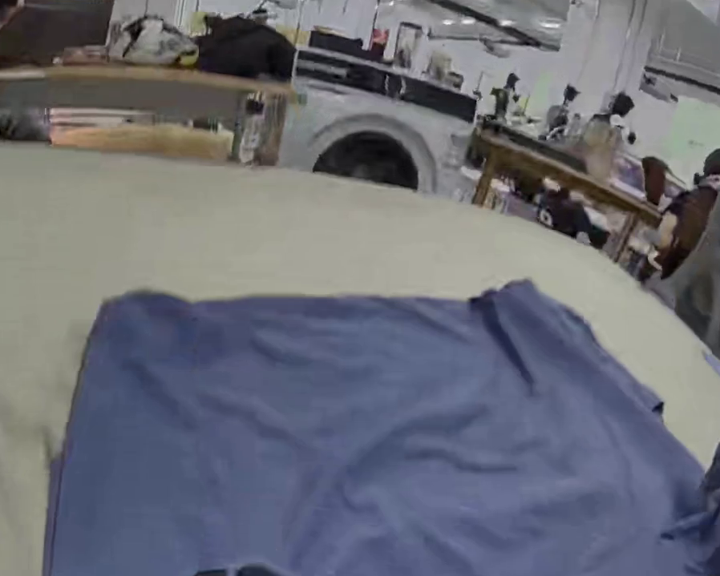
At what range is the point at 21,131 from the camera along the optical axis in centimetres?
125.5

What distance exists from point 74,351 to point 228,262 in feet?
0.74

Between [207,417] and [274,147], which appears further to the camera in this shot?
[274,147]

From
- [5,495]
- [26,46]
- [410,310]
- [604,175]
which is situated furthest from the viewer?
[604,175]

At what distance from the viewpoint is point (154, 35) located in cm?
103.3

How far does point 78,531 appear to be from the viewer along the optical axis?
167 mm

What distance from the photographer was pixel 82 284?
36.5 centimetres

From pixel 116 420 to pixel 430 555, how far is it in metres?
0.20

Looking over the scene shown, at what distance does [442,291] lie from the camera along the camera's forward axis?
59.8 centimetres

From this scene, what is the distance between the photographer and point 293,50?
1.18 m

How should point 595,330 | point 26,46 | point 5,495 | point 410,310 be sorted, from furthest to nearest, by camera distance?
point 26,46 → point 595,330 → point 410,310 → point 5,495

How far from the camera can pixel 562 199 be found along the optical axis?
4182 millimetres

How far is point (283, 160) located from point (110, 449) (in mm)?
1204

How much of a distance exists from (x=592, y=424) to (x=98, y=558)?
0.41 meters

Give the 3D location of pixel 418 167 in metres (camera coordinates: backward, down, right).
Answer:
(-1.455, -0.382, 0.199)

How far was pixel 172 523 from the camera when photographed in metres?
0.19

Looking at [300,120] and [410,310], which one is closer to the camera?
[410,310]

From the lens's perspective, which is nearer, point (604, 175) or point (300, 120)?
point (300, 120)

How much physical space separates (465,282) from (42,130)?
1536mm

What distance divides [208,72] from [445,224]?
28.63 inches

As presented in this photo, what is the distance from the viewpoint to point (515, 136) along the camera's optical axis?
4.960ft

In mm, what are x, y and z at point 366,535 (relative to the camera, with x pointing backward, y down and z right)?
(-222, 130, 9)

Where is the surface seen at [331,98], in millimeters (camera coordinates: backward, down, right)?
(-1263, -545, -55)
